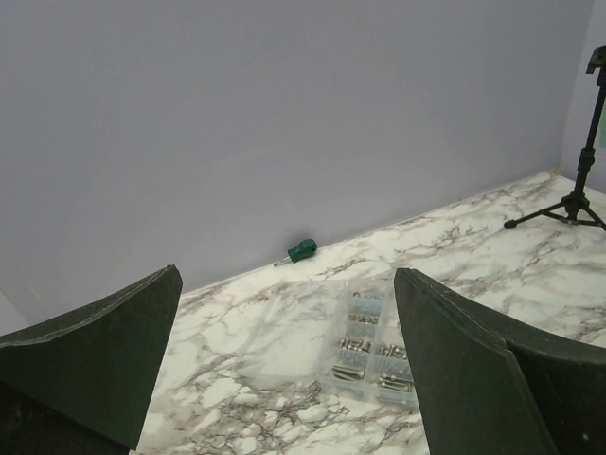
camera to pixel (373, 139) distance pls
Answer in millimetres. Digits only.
714
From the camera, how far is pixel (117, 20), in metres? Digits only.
0.509
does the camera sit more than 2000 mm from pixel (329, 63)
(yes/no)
no
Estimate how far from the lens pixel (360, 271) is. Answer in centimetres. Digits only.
70.7
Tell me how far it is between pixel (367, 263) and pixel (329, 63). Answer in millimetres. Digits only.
368
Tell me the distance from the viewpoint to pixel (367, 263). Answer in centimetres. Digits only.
72.1
